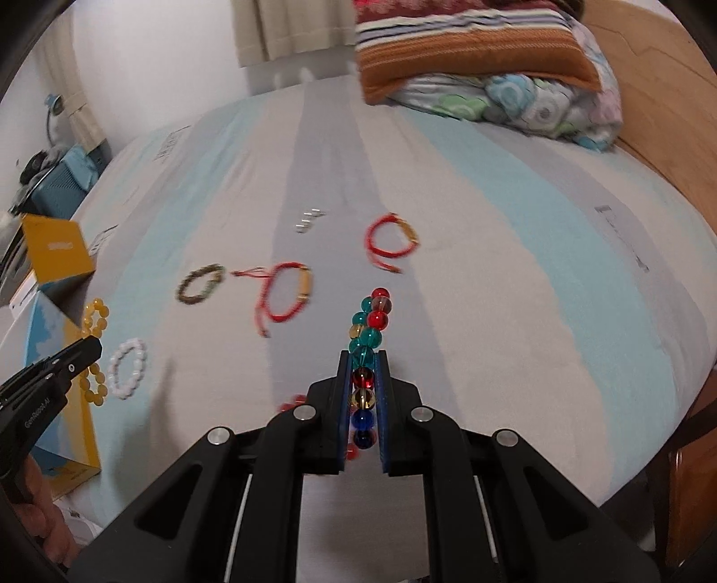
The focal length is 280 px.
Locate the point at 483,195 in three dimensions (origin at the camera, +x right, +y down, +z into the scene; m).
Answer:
(0.169, -0.138, 0.352)

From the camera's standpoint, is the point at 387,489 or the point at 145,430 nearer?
the point at 387,489

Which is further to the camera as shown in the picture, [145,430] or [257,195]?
[257,195]

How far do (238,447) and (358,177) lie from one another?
1.347 feet

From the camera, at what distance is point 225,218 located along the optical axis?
0.372 meters

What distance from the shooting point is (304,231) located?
1.077 ft

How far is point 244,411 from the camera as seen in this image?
0.666 feet

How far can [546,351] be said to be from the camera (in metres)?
0.210

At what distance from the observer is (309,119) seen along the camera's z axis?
2.029 feet

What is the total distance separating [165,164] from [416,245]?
81.8 centimetres

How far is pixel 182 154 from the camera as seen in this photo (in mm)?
630

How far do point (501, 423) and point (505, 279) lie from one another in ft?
0.479

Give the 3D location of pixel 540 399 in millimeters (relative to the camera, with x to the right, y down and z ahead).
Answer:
(147, 90, 186)

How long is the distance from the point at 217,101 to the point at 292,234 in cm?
102.3

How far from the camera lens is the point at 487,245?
0.290 meters

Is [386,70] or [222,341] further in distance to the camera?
[386,70]

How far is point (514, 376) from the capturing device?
7.97 inches

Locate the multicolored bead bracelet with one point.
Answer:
[370, 328]
